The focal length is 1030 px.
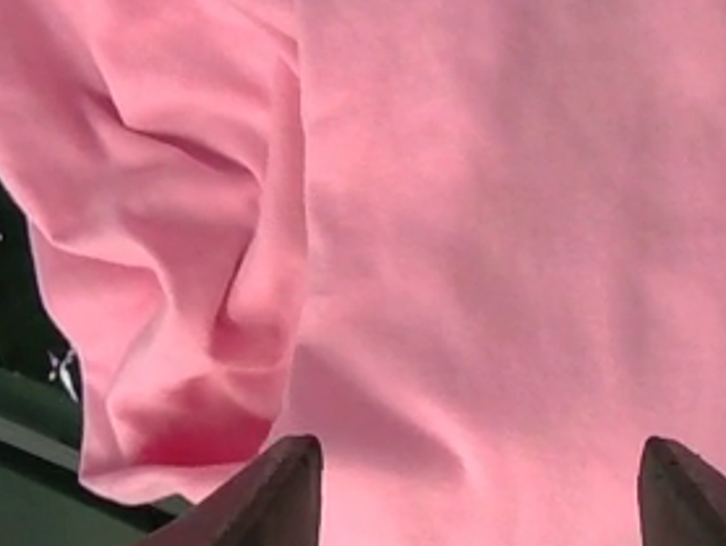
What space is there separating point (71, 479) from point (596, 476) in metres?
0.23

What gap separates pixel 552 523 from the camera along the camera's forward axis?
213 mm

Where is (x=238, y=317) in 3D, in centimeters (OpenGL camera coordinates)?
(-3.3, -1.2, -28.2)

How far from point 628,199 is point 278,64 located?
0.10 m

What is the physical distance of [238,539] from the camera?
0.11 metres

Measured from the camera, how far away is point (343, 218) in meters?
0.23

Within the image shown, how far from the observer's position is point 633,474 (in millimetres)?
208

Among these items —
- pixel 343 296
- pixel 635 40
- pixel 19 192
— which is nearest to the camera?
pixel 635 40

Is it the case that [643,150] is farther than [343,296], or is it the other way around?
[343,296]

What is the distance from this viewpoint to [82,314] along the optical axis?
30.7cm

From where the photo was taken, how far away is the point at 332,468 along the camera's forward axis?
0.22m

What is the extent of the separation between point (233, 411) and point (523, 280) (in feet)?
0.36

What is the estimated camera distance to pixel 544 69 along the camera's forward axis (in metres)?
0.21

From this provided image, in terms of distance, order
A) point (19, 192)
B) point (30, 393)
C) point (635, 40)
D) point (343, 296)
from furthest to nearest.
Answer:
point (30, 393) > point (19, 192) > point (343, 296) > point (635, 40)

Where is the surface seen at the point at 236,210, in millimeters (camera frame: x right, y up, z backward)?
(-33, 16, -278)

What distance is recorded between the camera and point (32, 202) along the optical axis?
0.28 m

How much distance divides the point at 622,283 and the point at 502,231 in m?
0.03

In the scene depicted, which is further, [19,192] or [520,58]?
[19,192]

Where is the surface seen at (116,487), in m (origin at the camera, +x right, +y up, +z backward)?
(-0.072, -0.064, -0.310)

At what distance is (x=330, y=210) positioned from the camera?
0.23 meters

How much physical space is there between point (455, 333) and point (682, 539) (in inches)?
4.09

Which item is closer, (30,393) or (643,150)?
(643,150)

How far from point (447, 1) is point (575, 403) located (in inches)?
3.47
